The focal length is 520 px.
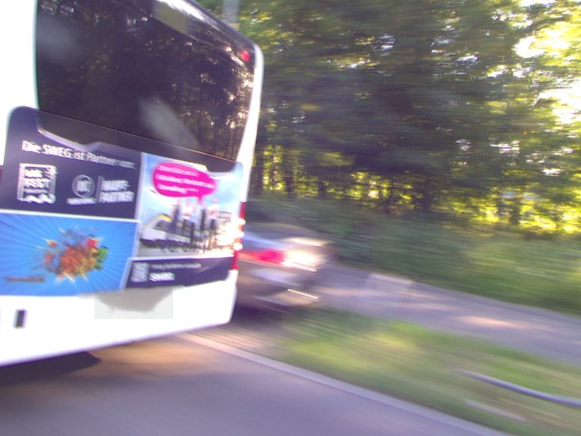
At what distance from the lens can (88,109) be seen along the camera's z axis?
2.37 m

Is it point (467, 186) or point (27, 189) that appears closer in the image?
point (27, 189)

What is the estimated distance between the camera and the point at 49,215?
8.02 ft

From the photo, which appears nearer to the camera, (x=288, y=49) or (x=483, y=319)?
(x=288, y=49)

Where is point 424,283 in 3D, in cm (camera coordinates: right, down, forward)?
(243, 112, 949)

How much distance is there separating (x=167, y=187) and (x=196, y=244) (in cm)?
48

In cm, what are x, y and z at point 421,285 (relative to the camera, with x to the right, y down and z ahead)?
(233, 115, 934)

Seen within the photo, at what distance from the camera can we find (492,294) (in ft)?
29.3

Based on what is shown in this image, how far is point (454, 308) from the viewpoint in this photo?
7.78m

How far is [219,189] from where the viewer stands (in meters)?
3.40

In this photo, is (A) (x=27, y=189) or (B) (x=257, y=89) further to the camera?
(B) (x=257, y=89)

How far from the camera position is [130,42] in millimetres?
2547

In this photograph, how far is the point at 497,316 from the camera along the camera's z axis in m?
7.59

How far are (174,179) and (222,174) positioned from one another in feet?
1.55

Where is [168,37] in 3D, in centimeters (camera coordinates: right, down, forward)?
(-66, -94, 278)

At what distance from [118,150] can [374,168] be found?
27.6 feet

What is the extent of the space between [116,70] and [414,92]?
7699mm

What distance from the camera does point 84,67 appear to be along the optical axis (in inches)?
94.5

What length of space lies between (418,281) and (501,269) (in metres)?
1.51

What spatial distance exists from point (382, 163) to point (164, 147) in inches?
293

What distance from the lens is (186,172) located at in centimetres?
307

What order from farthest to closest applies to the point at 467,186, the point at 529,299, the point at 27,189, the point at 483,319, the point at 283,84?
the point at 467,186
the point at 529,299
the point at 483,319
the point at 283,84
the point at 27,189

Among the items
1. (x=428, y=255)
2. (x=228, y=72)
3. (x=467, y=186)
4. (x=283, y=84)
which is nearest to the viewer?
(x=228, y=72)
